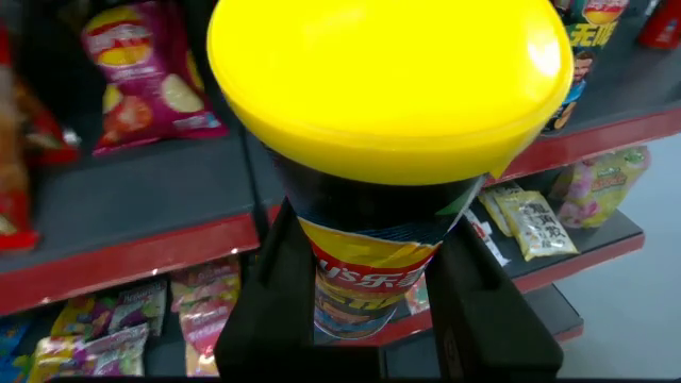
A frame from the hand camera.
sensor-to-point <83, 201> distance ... 38 centimetres
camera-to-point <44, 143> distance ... 43 centimetres
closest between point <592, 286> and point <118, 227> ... Point <118, 227>
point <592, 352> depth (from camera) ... 114 centimetres
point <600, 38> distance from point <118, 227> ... 55 centimetres
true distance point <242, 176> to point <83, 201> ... 17 centimetres
